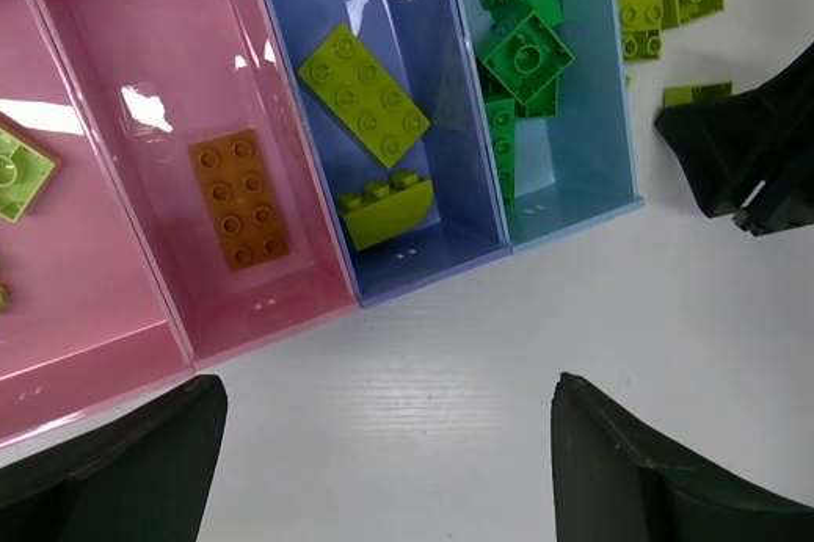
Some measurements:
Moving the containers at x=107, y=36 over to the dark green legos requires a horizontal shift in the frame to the right.
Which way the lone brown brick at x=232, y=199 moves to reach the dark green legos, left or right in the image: right.
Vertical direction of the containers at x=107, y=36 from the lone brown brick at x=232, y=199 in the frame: up
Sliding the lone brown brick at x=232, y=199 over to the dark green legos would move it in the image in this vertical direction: up.
